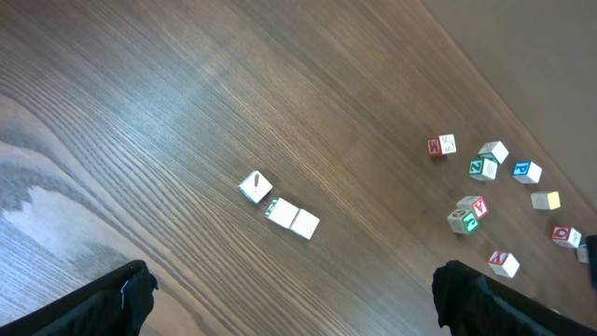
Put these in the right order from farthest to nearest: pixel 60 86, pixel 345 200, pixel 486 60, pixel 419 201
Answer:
1. pixel 486 60
2. pixel 419 201
3. pixel 345 200
4. pixel 60 86

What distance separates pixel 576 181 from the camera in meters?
0.622

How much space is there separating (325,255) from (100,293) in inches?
15.18

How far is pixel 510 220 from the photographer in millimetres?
556

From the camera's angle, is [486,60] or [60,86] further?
[486,60]

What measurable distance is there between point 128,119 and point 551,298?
2.573 feet

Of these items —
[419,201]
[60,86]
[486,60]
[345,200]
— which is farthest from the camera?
[486,60]

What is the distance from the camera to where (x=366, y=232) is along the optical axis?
45.9cm

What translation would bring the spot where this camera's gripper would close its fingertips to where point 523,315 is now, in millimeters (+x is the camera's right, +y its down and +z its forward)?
(48, -3, -33)

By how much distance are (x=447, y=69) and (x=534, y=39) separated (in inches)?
9.81

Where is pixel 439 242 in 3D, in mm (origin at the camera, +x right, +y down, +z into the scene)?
(234, 122, 501)

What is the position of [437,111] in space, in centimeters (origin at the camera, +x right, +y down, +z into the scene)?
(24.1, -9.9, 52.3)

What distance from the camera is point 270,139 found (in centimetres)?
42.4

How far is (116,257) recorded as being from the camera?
354 millimetres

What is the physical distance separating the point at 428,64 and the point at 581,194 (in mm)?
443

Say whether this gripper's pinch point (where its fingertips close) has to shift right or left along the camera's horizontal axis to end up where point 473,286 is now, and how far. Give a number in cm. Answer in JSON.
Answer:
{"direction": "right", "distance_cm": 4.7}

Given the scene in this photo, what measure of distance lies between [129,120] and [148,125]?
0.023 m

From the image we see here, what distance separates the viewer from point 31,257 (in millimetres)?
329

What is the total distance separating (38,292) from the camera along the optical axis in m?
0.329

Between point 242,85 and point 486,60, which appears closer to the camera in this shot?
point 242,85

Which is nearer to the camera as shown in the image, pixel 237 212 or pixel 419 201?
pixel 237 212

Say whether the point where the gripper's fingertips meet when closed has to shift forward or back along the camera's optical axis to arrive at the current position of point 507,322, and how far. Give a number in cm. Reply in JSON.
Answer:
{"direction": "back", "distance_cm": 2.8}

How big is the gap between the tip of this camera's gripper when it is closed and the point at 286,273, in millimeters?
339

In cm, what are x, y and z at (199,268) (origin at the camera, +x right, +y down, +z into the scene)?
(-12.6, 12.6, 38.1)

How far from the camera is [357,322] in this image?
0.442 m

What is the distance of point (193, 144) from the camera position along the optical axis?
39.1 centimetres

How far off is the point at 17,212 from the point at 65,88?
0.487ft
